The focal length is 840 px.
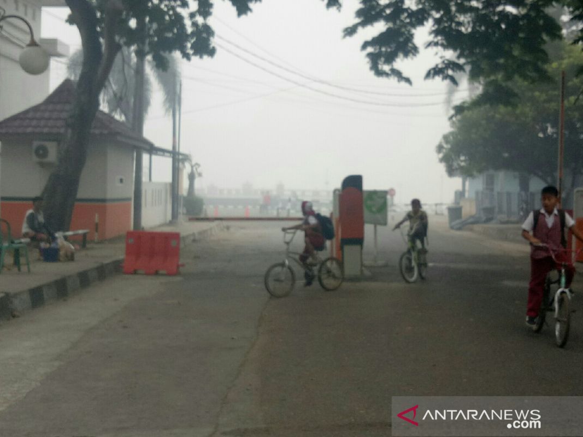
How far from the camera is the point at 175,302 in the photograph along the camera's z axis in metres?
12.5

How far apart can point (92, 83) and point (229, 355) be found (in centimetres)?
1342

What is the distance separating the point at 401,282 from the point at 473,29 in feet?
25.1

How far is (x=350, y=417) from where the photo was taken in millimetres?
5867

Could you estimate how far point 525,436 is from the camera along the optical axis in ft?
17.4

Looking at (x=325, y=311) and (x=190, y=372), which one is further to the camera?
(x=325, y=311)

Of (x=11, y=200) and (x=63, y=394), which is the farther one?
(x=11, y=200)

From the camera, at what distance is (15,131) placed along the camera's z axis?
75.9 feet

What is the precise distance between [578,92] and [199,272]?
2550 centimetres

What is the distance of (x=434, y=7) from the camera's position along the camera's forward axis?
64.1ft

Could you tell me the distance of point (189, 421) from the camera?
582 cm

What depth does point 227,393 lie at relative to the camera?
21.9 ft

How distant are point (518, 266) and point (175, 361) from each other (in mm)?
12747

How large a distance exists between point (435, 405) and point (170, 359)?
290 cm

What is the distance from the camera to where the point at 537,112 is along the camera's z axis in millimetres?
37708

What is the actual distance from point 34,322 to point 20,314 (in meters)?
0.77

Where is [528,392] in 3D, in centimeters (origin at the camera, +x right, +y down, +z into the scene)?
(183, 134, 651)

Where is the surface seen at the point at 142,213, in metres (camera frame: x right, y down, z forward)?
(-5.40, -0.17, 30.55)

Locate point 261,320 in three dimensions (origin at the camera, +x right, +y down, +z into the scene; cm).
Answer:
(-37, 128, 1057)

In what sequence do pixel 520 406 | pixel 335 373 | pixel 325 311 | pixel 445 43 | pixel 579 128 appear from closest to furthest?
pixel 520 406, pixel 335 373, pixel 325 311, pixel 445 43, pixel 579 128

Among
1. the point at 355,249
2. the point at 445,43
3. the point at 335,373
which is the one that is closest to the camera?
the point at 335,373

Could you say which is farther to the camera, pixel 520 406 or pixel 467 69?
pixel 467 69

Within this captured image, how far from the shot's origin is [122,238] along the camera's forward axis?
2552cm
